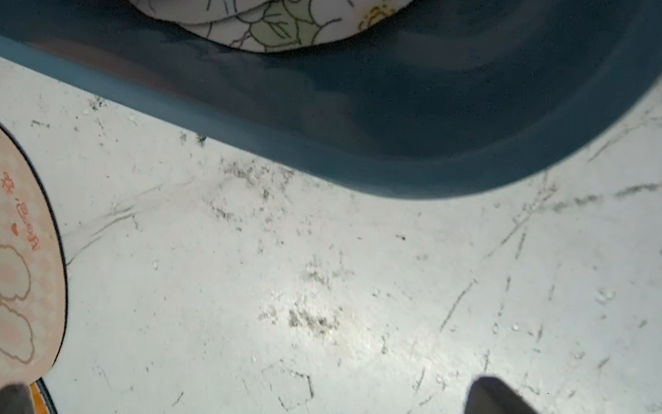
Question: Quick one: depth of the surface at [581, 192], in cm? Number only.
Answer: 16.8

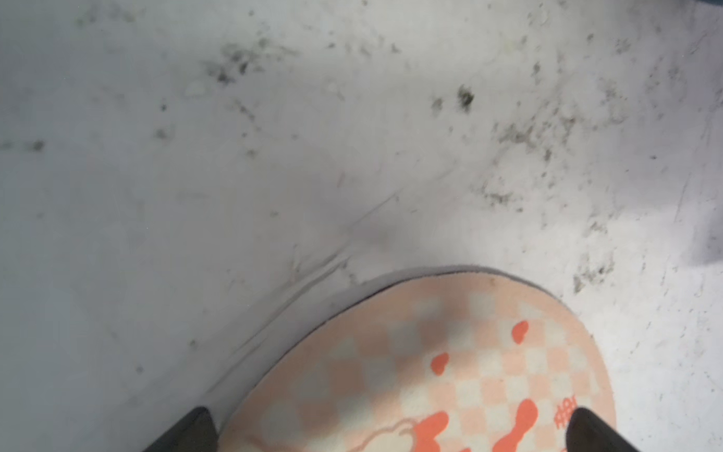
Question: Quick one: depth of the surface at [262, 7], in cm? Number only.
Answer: 9.3

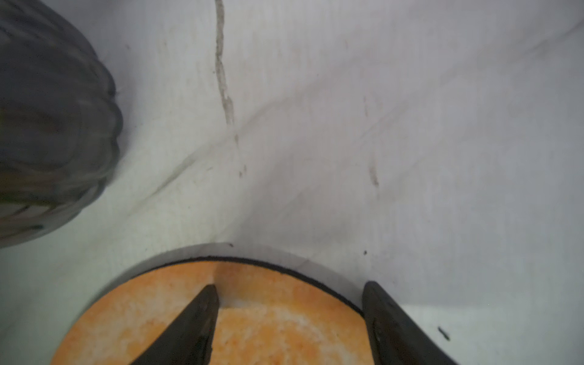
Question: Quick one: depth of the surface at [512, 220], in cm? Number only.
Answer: 8.6

